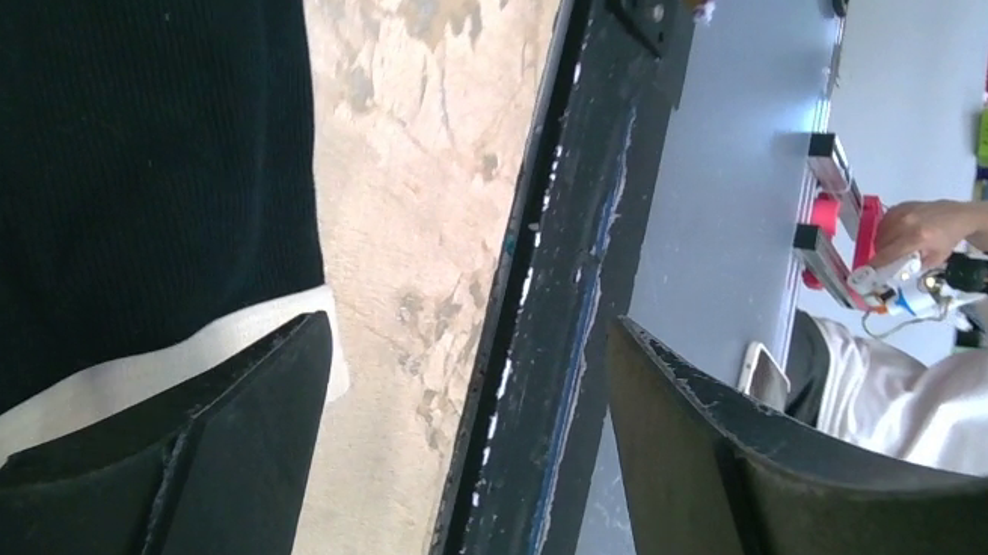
To grasp the black ribbed fabric at <83, 213>, the jaws have to slide left.
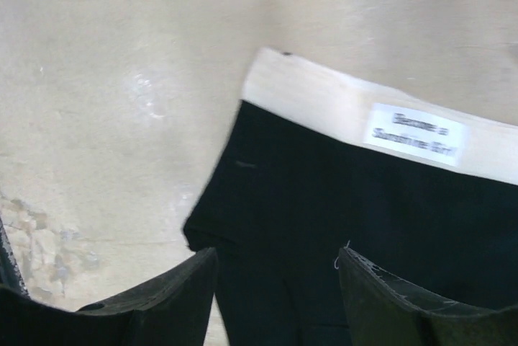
To grasp the underwear at <455, 207>, the jaws have to slide right.
